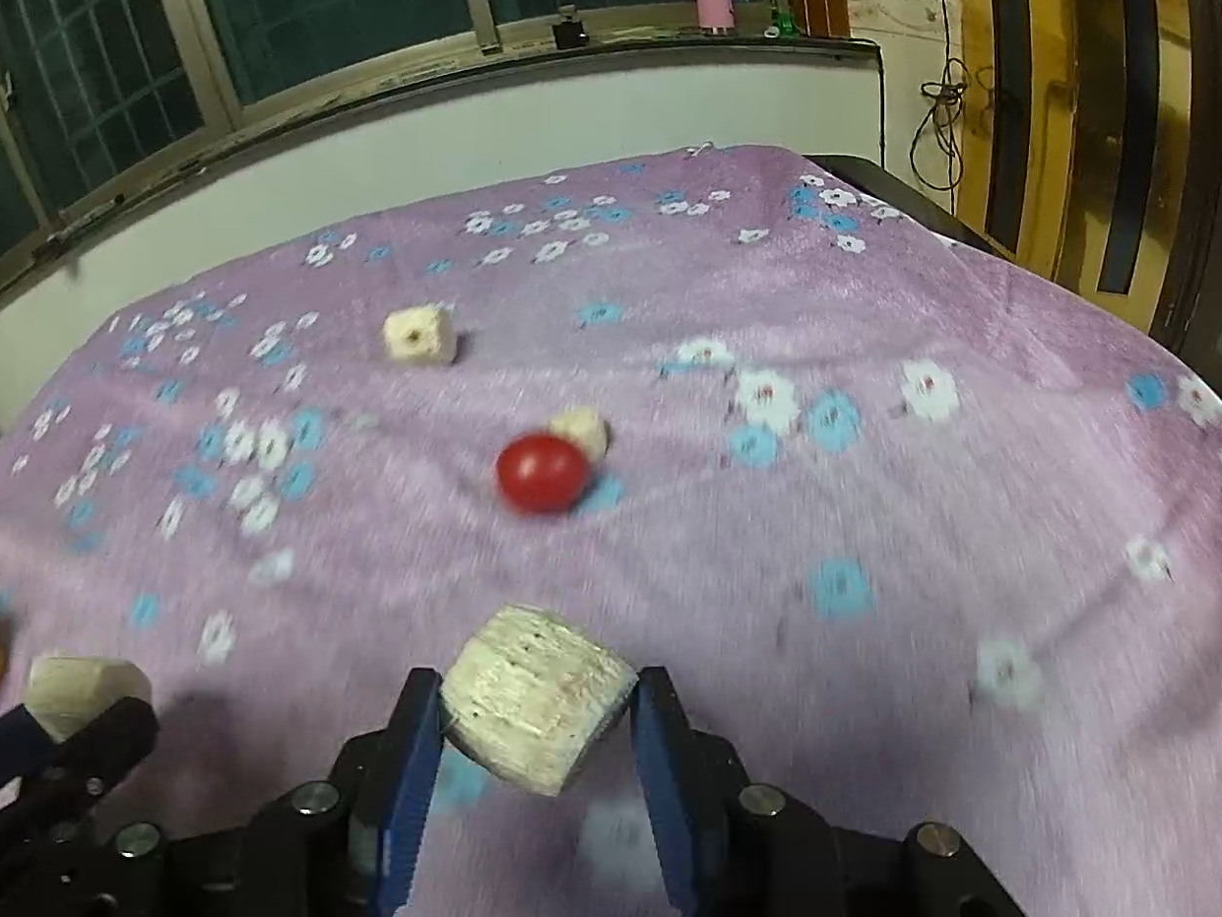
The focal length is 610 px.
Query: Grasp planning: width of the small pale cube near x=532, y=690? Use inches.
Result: 1.1 in
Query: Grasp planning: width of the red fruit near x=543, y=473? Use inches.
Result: 1.2 in
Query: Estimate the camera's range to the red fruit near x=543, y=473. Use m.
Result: 0.191 m
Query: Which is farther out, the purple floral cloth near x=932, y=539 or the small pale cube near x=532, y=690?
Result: the purple floral cloth
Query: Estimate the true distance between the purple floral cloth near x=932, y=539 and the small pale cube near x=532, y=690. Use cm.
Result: 13.9 cm
